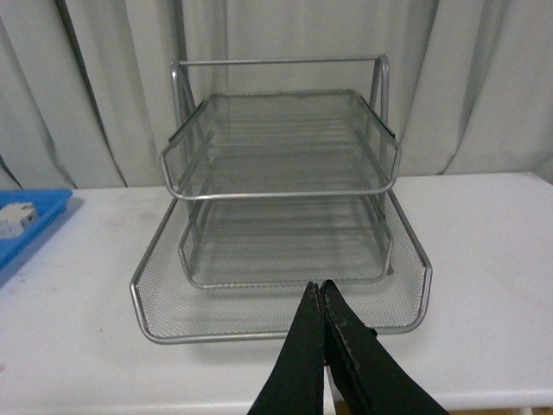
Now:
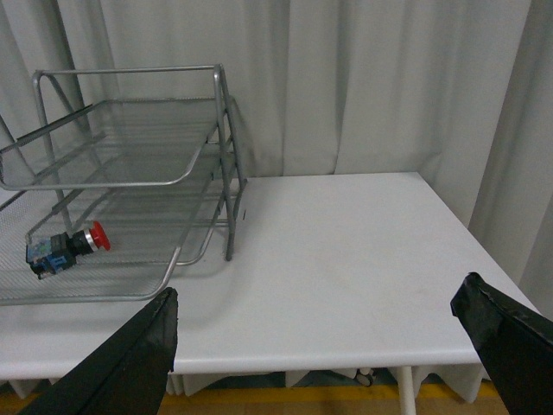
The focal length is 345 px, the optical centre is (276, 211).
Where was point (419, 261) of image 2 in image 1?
hidden
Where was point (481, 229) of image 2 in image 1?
hidden
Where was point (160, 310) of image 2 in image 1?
on the gripper
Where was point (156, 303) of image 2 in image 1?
on the gripper
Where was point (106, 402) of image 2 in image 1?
on the gripper
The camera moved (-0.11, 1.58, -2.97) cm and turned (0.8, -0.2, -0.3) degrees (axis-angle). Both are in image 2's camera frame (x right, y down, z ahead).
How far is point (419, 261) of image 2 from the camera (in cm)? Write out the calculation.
Match in image 1: hidden, so can't triangulate
Estimated depth ≈ 50.1 cm
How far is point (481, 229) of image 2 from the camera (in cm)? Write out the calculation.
Match in image 1: hidden, so can't triangulate
Estimated depth ≈ 82.2 cm
